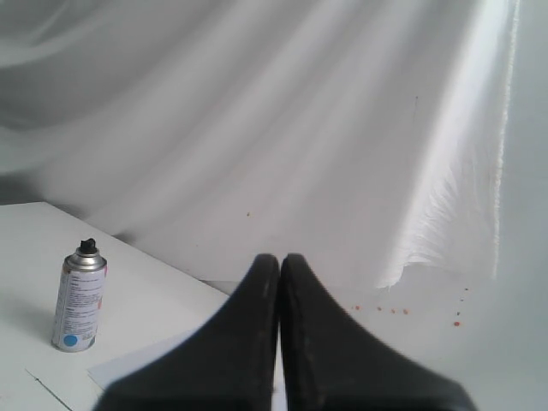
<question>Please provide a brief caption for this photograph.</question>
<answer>Metal canister on a white surface</answer>
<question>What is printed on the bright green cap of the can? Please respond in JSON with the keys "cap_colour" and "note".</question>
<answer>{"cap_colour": "black", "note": "The top of the can is black rather than bright green, and no print is discernible on it."}</answer>
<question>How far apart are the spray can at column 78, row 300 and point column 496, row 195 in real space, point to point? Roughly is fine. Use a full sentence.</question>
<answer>The estimated distance from point column 496, row 195 to the spray can at column 78, row 300 is 61 cm.</answer>
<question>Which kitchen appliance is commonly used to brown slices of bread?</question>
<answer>A toaster</answer>
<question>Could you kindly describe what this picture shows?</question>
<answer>The picture shows a metallic can with a printed label standing on a white surface before a hanging white sheet, with dark gripper fingers in the foreground.</answer>
